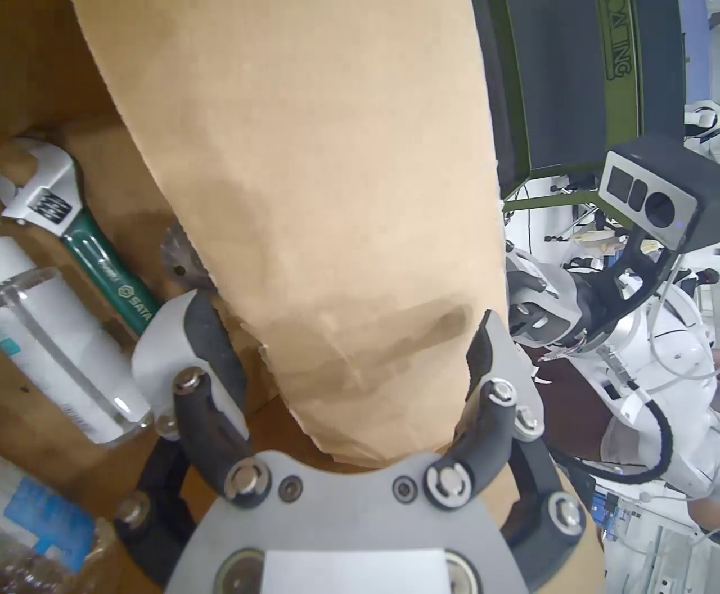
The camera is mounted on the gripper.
[request] Camera distance of the green-handled wrench at x=84, y=237?
[reply] Roughly 14.5cm
[request] distance camera the white label at x=75, y=330
[reply] Roughly 14.6cm
[request] How far back from the lens is the spot at pixel x=121, y=360?
[reply] Roughly 16.2cm
[request] Based on this photo, what's the distance between the green-handled wrench at x=84, y=237 and the white label at x=75, y=330?
[reply] Roughly 5.4cm
[request] what depth is the spot at pixel x=489, y=278 at
[reply] Roughly 13.4cm
[request] Which object, the spot at pixel x=596, y=458 or the spot at pixel x=563, y=228, has more distance to the camera?
[reply] The spot at pixel x=563, y=228
